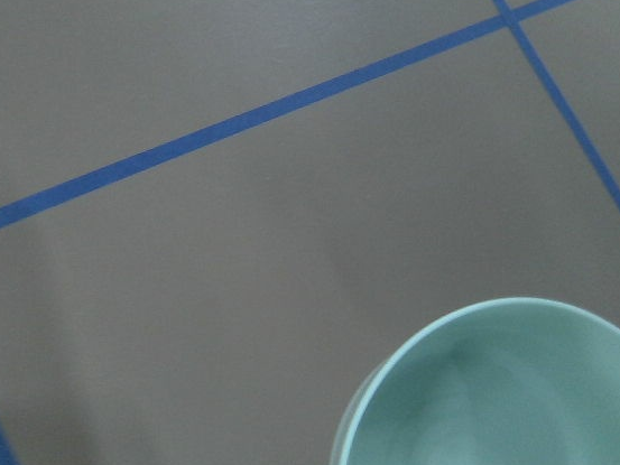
the spot at column 469, row 147 distance from lens - 0.338 m
distance from camera to the spot at column 599, row 344 - 0.193 m
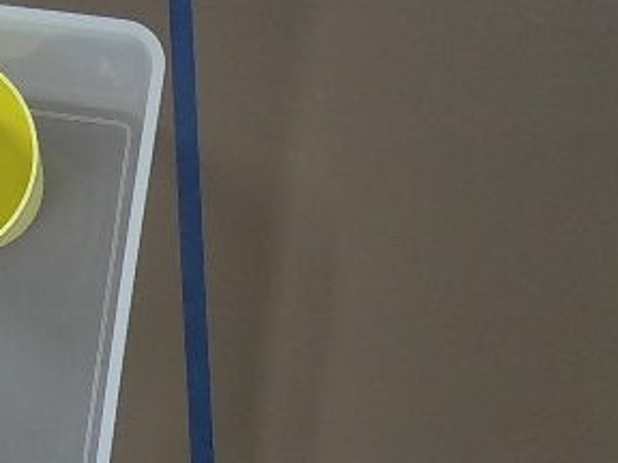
the spot at column 265, row 114 distance from lens - 0.436 m
distance from camera to the spot at column 398, row 341 - 0.434 m
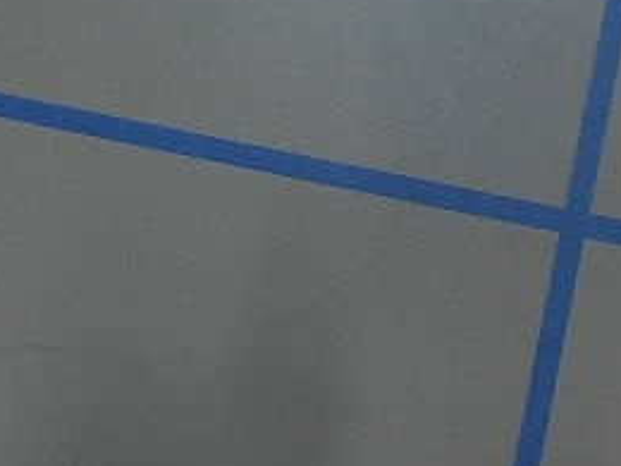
the spot at column 170, row 96 distance from lens - 0.459 m
distance from camera to the spot at column 249, row 65 - 0.460 m
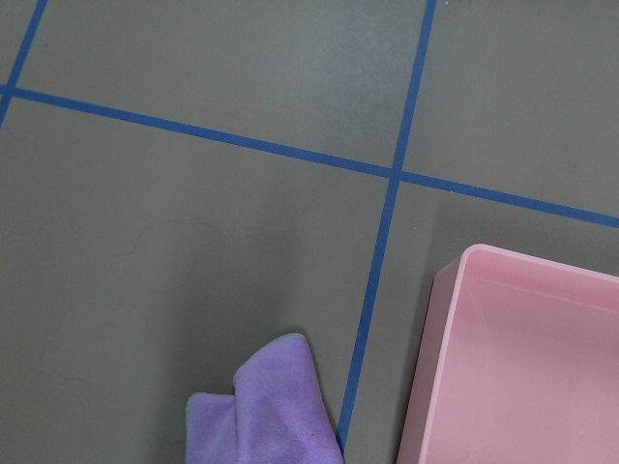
the spot at column 145, row 122 distance from lens - 0.446 m
distance from camera to the spot at column 542, row 27 - 0.461 m
